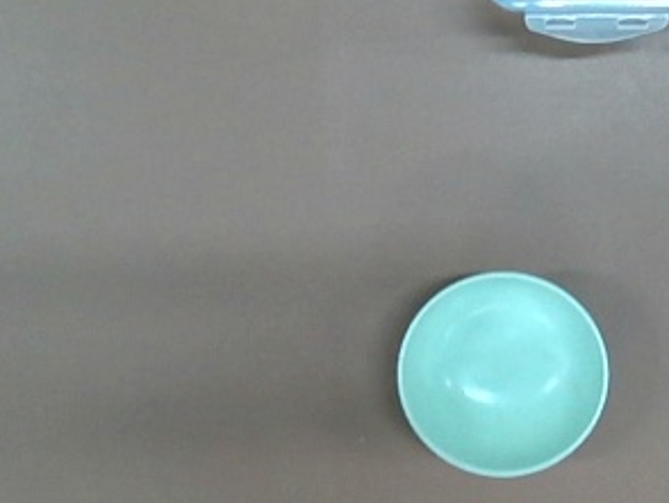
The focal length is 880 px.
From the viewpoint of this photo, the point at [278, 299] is 61.4 centimetres away.
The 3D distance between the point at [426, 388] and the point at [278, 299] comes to 11.9 centimetres.
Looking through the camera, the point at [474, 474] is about 60.2 centimetres away.
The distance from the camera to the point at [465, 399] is 57.8 centimetres.
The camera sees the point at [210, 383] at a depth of 63.0 centimetres.
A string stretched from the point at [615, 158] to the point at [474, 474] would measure 23.8 centimetres.
